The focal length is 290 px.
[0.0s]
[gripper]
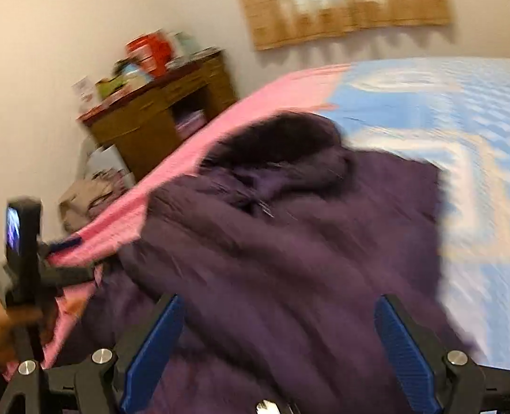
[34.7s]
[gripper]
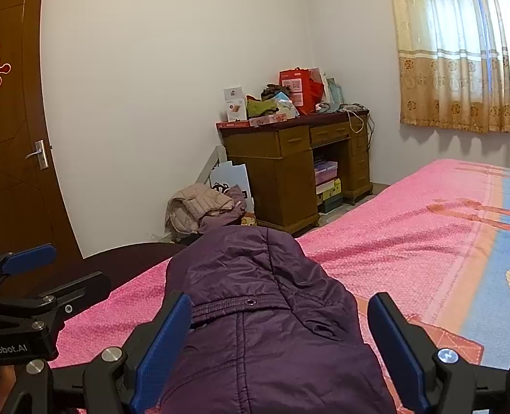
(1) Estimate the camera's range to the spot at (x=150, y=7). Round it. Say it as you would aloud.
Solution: one hundred forty-one centimetres
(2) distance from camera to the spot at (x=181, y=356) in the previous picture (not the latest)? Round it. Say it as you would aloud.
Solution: twenty-four centimetres
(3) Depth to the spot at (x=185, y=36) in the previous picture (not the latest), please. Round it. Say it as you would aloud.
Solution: two hundred eleven centimetres
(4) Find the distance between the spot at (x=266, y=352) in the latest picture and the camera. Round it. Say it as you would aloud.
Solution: twenty-two centimetres
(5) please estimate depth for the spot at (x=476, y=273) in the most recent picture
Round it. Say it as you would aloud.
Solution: forty centimetres
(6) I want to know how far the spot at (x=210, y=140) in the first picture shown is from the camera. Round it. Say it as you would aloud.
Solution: seventy-three centimetres
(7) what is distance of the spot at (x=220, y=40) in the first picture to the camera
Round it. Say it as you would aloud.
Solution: two hundred twelve centimetres
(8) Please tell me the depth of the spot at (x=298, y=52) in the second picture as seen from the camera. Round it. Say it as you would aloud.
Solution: two hundred twenty-three centimetres
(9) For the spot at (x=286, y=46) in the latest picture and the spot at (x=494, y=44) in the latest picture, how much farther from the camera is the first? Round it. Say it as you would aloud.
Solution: ninety-two centimetres
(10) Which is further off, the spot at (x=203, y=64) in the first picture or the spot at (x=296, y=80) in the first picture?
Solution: the spot at (x=203, y=64) in the first picture
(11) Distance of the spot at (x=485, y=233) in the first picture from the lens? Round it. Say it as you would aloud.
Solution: twenty-three centimetres
